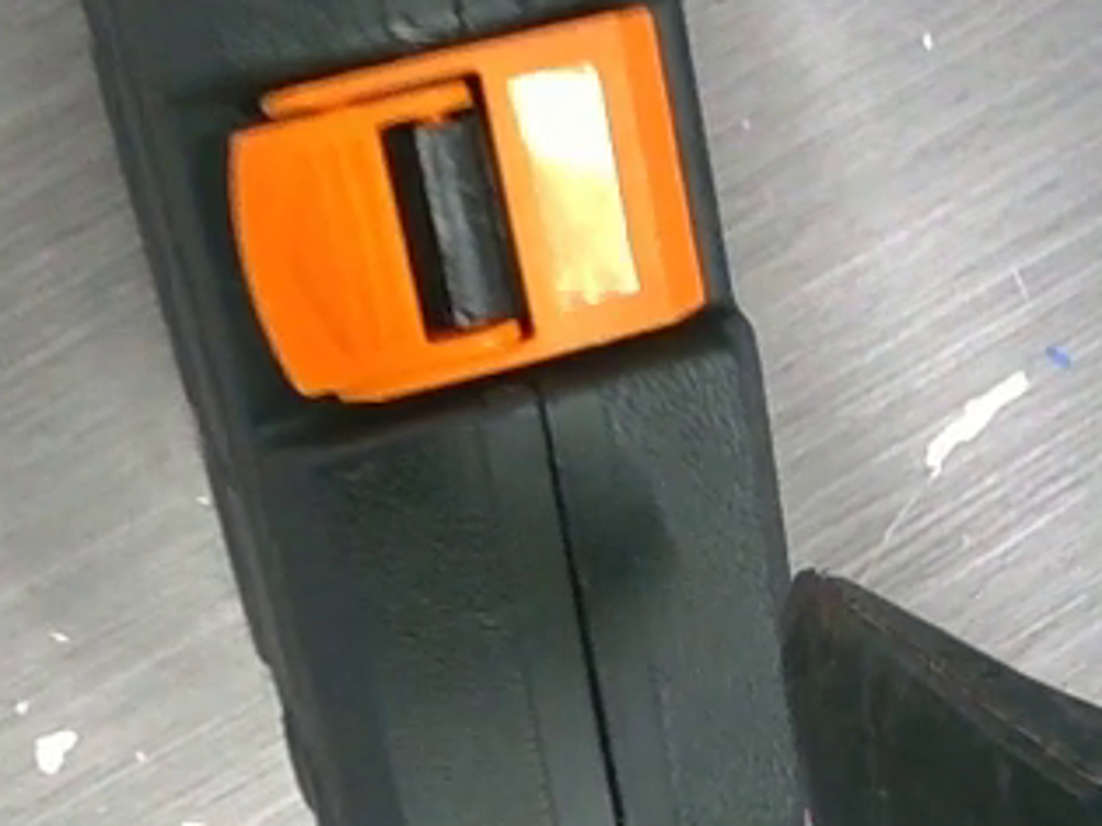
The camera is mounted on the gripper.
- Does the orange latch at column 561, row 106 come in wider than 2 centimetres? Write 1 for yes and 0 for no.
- 1
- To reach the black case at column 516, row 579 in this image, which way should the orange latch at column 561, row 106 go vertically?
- Down.
